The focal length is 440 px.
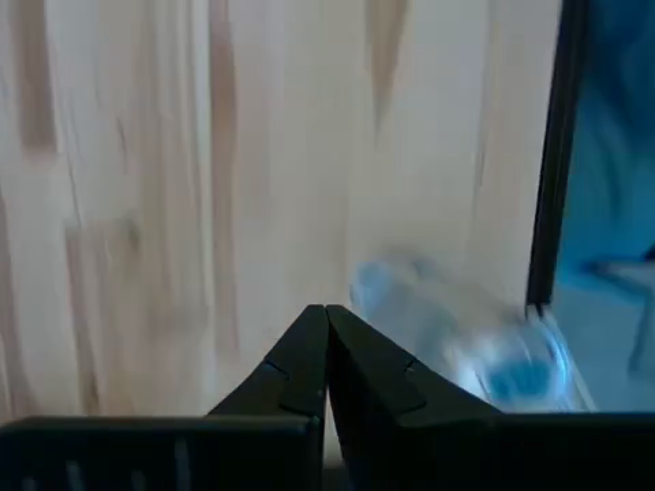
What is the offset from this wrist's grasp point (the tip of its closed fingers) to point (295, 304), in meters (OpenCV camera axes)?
(-0.022, 0.020, 0.186)

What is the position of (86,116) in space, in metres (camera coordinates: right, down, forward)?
(-0.139, -0.075, 0.243)

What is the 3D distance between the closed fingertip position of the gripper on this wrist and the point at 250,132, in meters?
0.189

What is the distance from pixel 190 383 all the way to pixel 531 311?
10.08 inches

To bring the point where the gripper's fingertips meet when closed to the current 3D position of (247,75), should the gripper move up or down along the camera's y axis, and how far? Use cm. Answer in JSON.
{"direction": "up", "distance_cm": 12.2}

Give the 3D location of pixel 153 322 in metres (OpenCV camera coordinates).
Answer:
(-0.111, 0.049, 0.273)

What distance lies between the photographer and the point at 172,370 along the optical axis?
282mm

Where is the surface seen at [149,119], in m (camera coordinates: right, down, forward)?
(-0.105, -0.075, 0.252)

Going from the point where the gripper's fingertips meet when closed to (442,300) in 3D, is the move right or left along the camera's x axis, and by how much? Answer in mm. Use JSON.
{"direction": "right", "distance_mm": 56}

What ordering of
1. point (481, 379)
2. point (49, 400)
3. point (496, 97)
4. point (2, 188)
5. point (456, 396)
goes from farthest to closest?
point (496, 97) > point (49, 400) > point (2, 188) > point (481, 379) > point (456, 396)

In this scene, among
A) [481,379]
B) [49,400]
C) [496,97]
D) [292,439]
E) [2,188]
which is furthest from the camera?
[496,97]

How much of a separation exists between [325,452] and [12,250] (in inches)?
9.81

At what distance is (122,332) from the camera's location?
0.269 meters

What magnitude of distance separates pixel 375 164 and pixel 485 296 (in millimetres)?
130

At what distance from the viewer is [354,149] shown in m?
0.289

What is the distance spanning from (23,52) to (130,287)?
0.476 feet

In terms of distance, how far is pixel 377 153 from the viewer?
0.293 metres

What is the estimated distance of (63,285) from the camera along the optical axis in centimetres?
25.4

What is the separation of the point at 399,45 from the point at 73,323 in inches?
10.60

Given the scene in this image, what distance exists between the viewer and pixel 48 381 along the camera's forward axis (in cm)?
26.1

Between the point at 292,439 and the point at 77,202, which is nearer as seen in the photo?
the point at 292,439

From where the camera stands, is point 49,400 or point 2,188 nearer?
point 2,188

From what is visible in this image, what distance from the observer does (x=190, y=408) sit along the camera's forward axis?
28.9cm

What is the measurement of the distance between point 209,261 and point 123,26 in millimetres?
145

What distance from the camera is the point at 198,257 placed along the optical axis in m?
0.274

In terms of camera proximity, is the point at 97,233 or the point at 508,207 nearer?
the point at 97,233

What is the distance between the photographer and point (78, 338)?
262 millimetres
